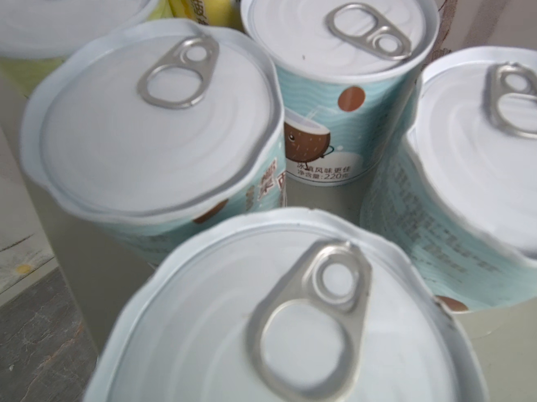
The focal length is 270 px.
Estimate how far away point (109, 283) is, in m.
0.12
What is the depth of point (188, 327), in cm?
5.6
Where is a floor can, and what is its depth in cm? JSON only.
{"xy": [523, 196], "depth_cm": 7.2}
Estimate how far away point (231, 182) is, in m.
0.07
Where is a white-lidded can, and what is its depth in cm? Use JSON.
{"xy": [152, 150], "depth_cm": 7.6}
